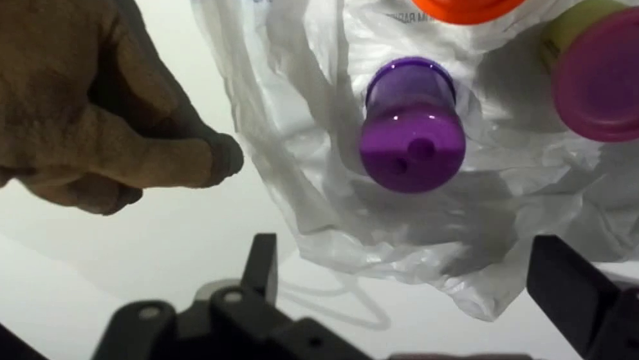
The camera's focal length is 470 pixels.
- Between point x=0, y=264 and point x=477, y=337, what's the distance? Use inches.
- 15.3 inches
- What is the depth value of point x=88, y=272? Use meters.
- 0.376 meters
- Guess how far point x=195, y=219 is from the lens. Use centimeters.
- 32.5 centimeters
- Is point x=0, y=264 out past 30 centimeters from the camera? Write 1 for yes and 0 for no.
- 1
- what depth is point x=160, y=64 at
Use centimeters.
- 26.0 centimeters
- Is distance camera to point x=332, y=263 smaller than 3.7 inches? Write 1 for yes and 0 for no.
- 0
